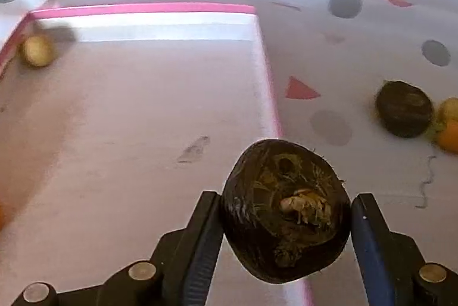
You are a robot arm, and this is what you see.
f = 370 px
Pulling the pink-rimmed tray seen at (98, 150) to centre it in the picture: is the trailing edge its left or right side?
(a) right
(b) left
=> (b) left
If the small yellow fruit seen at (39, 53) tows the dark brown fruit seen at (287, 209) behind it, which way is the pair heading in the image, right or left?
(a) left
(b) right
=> (a) left
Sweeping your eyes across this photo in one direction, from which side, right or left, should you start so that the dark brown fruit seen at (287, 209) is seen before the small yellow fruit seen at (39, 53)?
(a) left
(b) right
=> (b) right
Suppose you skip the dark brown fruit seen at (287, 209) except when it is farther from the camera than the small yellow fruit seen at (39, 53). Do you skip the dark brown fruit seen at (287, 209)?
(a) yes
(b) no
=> (a) yes
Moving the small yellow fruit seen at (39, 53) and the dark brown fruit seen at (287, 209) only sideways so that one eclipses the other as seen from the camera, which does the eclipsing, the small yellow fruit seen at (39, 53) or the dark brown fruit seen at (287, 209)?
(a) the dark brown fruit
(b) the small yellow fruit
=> (a) the dark brown fruit
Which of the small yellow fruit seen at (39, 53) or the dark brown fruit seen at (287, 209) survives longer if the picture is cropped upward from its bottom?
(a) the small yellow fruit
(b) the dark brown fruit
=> (a) the small yellow fruit
